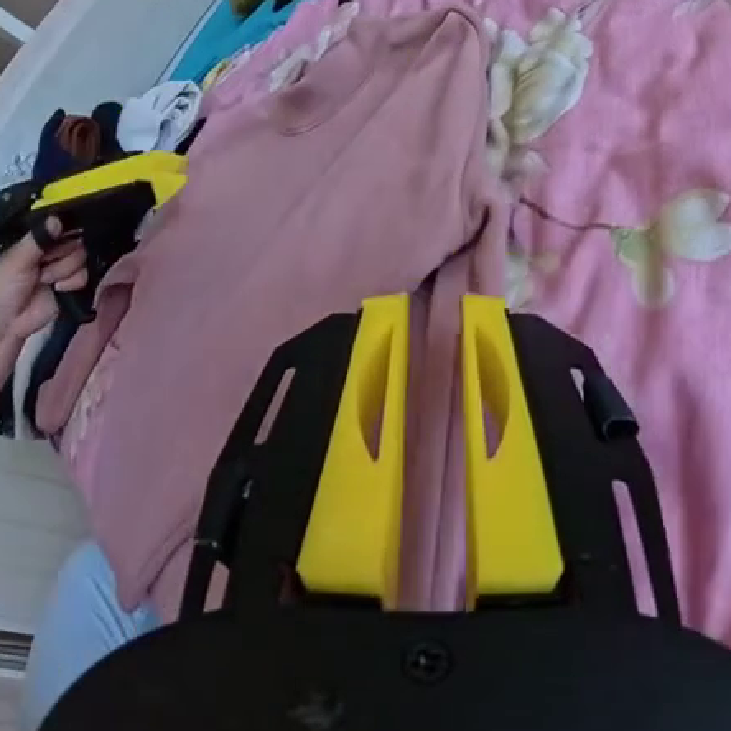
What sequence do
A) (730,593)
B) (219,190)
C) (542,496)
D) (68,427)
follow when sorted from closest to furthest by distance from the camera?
(542,496), (730,593), (219,190), (68,427)

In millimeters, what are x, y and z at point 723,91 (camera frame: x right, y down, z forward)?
(147, -109, 130)

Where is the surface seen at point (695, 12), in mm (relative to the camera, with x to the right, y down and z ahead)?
(161, -170, 144)

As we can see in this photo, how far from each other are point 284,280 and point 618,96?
22.2 centimetres

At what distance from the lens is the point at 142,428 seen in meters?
0.400

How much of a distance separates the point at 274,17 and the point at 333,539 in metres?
0.898

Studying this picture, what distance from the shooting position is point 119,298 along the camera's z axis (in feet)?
1.832

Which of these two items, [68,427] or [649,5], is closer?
[649,5]

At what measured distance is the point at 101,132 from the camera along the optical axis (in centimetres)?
58.2

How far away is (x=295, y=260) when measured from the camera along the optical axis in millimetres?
289

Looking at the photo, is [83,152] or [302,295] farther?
[83,152]

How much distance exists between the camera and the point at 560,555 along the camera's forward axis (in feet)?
0.205

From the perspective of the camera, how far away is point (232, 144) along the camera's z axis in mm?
492

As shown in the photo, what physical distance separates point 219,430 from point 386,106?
0.241 meters

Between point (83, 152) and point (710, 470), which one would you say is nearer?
point (710, 470)

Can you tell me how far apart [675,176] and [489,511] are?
0.153 metres

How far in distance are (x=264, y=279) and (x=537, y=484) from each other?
274mm

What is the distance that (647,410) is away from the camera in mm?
128

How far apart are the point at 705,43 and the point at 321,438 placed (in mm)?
233

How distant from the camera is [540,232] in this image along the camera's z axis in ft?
0.597

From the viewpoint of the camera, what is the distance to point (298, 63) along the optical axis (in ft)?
1.455

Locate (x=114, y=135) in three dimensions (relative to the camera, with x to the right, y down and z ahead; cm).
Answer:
(-39.3, -33.1, 59.3)

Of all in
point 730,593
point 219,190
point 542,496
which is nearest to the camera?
point 542,496
